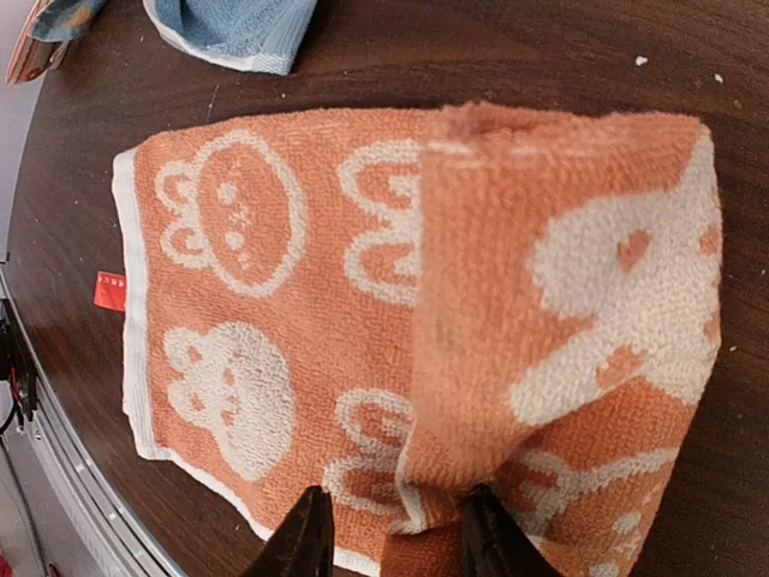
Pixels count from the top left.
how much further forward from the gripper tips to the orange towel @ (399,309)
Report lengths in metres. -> 0.023
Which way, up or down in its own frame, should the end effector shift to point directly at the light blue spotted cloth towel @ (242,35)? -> up
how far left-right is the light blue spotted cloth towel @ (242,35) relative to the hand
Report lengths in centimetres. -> 6.5 to the left
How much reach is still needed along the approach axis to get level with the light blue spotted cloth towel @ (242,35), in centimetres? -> 11.1
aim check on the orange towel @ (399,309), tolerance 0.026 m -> No
